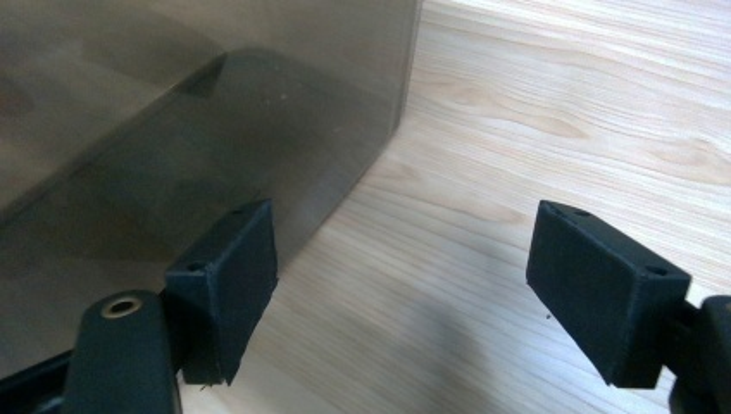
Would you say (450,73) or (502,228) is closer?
(502,228)

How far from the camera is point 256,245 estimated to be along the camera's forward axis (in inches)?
3.32

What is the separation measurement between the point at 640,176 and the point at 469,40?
0.384 feet

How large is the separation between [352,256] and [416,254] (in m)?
0.024

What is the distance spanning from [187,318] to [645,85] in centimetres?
22.8

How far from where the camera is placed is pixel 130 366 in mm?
50

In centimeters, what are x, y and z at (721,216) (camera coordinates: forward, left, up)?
(14.6, -14.0, -0.4)

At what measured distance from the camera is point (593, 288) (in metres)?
0.076

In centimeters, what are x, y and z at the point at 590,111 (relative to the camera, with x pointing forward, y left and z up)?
(18.1, -11.0, 4.6)

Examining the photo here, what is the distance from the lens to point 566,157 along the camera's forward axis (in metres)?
0.166

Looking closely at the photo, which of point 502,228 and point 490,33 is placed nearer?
point 502,228

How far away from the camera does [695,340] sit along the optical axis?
0.201ft

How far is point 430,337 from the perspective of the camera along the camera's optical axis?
0.127m

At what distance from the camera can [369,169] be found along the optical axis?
16.7 centimetres

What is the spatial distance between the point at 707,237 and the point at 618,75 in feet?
0.316

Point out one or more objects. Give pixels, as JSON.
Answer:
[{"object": "translucent wall", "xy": [197, 112]}]

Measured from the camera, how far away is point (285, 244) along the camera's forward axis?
5.49 inches

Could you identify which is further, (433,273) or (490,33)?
(490,33)
